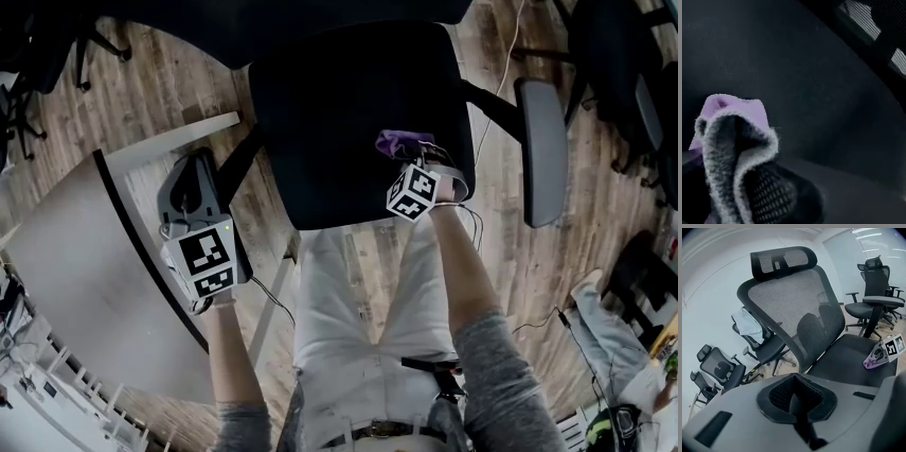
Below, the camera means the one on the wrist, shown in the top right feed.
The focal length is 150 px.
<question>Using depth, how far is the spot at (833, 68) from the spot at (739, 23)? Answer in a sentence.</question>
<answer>They're about 144 mm apart.</answer>
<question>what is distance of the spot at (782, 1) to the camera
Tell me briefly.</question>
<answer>About 230 mm from the camera.</answer>
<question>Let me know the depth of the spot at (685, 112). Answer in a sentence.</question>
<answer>I'd estimate 102 mm.</answer>
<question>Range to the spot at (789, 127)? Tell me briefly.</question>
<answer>Approximately 145 mm.</answer>
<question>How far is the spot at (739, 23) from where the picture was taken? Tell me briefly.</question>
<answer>Depth: 159 mm.</answer>
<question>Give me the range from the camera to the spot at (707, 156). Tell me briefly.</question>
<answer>Maybe 75 mm.</answer>
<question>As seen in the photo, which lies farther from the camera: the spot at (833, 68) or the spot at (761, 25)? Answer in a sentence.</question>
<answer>The spot at (833, 68) is farther.</answer>
